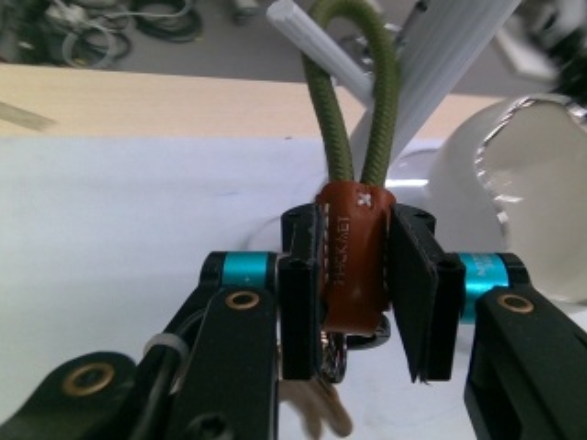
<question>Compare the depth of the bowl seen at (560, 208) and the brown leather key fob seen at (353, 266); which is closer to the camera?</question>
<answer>The brown leather key fob.</answer>
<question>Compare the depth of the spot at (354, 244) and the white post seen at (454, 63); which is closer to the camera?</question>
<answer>The spot at (354, 244).</answer>
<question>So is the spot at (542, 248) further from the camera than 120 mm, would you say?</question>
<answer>Yes.</answer>
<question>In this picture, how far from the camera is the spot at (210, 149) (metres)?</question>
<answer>0.276 m.</answer>
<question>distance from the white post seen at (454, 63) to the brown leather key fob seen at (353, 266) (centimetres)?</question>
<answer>7.2 cm.</answer>
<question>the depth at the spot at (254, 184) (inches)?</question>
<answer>10.7 in.</answer>
